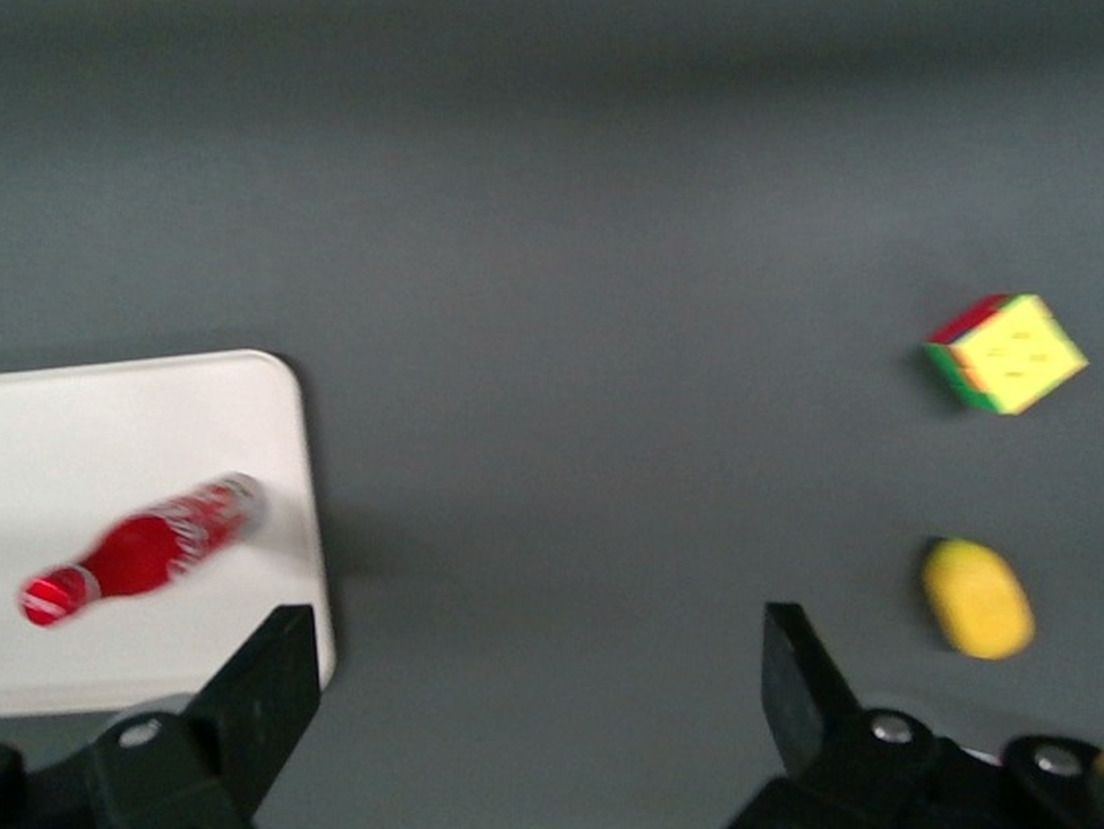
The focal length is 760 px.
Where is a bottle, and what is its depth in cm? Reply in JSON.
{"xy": [162, 542], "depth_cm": 43.7}
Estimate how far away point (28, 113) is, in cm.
56.8
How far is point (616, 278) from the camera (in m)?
0.542
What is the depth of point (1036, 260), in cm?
52.1
